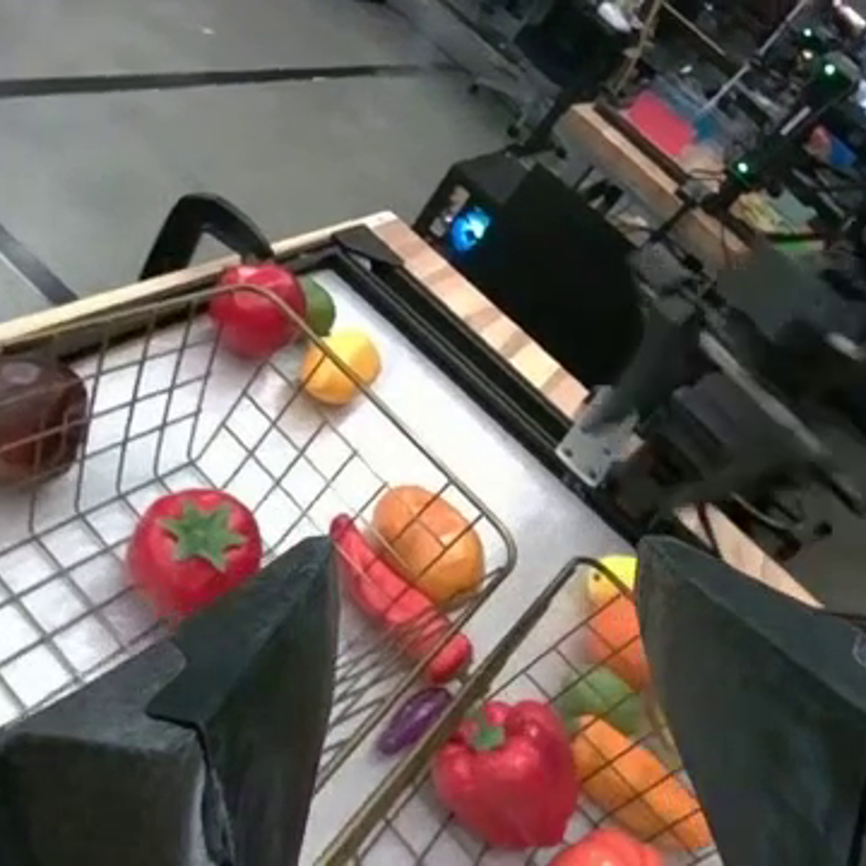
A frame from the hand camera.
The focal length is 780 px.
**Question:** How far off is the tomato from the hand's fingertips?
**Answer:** 315mm

